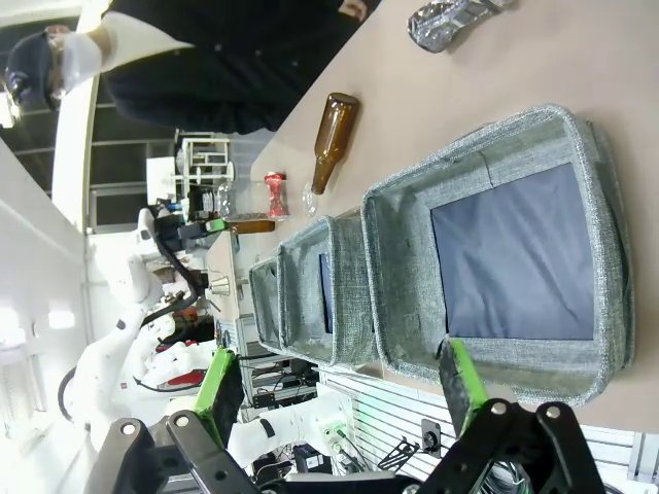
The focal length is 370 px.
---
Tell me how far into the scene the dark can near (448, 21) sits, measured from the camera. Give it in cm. The dark can near (448, 21) sits 34 centimetres from the camera.
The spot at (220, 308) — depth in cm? The depth of the spot at (220, 308) is 261 centimetres.
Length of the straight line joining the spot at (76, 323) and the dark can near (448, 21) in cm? The estimated distance from the dark can near (448, 21) to the spot at (76, 323) is 507 centimetres.
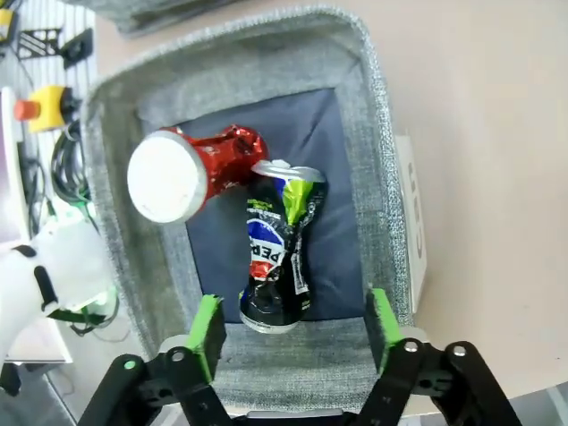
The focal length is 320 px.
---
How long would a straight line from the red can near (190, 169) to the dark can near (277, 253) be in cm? The estimated distance from the dark can near (277, 253) to the red can near (190, 169) is 10 centimetres.
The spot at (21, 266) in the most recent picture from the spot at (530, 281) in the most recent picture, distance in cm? The spot at (530, 281) in the most recent picture lies at a distance from the spot at (21, 266) in the most recent picture of about 61 centimetres.
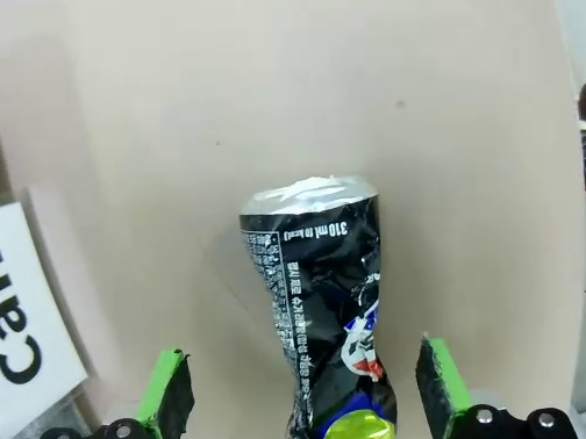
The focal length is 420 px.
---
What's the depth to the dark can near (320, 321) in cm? From the viewpoint of this photo, the dark can near (320, 321) is 15 centimetres away.
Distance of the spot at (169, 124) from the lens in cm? From where the picture was taken, the spot at (169, 124) is about 19 centimetres away.
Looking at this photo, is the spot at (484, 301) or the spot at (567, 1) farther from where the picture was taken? In this photo, of the spot at (484, 301) and the spot at (567, 1), the more distant one is the spot at (567, 1).
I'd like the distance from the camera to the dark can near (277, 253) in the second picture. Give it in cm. The range from the camera to the dark can near (277, 253) in the second picture is 24 centimetres.
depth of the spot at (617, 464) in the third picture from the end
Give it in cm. As far as I can tell, the spot at (617, 464) in the third picture from the end is 33 centimetres from the camera.
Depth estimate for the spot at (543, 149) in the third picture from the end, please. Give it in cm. The scene depth at the spot at (543, 149) in the third picture from the end is 30 centimetres.
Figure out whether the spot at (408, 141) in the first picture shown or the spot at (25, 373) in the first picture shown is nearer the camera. In the comparison between the spot at (25, 373) in the first picture shown and the spot at (408, 141) in the first picture shown, the closer to the camera is the spot at (408, 141) in the first picture shown.
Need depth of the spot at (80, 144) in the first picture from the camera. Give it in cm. In camera coordinates, the spot at (80, 144) in the first picture has a depth of 426 centimetres.
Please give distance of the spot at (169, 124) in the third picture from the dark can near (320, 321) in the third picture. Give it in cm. The straight-line distance between the spot at (169, 124) in the third picture and the dark can near (320, 321) in the third picture is 11 centimetres.
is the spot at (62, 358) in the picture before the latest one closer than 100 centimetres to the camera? Yes
